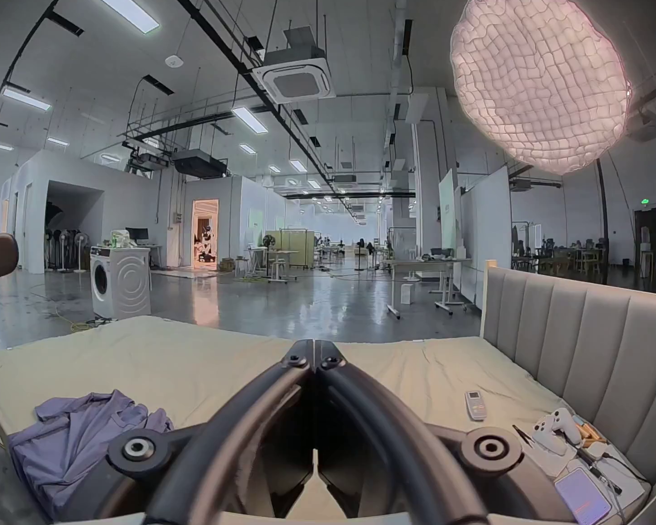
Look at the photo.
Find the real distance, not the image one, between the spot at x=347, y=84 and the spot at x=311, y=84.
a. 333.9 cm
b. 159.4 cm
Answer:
a.
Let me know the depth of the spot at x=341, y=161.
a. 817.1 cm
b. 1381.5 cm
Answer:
a.
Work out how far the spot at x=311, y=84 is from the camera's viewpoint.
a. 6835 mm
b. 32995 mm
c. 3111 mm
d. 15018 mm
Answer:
c.
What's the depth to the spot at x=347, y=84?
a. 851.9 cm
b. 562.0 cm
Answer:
b.
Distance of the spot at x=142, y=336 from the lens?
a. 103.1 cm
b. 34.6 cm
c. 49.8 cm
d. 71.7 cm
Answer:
a.
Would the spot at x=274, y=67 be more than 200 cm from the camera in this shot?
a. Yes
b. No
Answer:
a.
